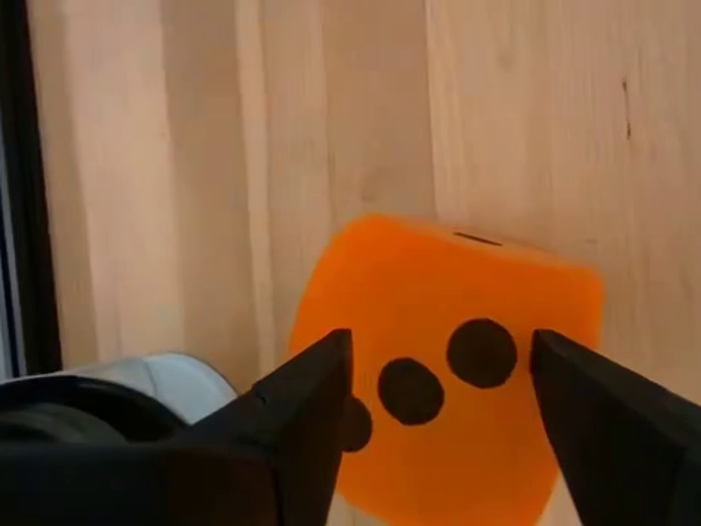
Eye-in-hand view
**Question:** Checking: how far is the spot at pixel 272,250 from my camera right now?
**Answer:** 26.9 centimetres

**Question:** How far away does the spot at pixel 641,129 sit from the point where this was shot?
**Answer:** 18.6 centimetres

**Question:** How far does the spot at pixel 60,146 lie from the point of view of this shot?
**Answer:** 33.9 centimetres

